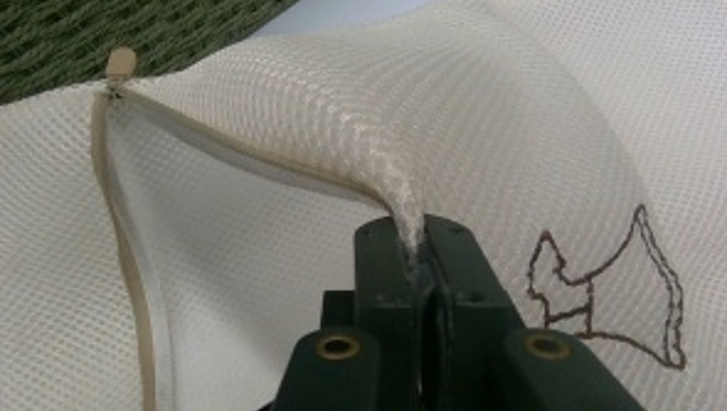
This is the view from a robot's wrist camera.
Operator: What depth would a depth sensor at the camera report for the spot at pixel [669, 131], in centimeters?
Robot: 27.1
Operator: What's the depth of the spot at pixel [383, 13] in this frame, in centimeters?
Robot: 36.0
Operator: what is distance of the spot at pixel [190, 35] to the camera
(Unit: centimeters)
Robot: 32.4
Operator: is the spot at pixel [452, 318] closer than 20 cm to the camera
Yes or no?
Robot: Yes.
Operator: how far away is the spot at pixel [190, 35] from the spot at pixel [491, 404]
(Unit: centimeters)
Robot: 30.4
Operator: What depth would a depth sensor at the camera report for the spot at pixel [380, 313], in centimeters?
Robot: 8.2
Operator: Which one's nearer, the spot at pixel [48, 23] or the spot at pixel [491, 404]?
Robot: spot at pixel [491, 404]
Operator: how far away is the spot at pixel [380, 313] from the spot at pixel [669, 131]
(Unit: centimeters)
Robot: 24.8
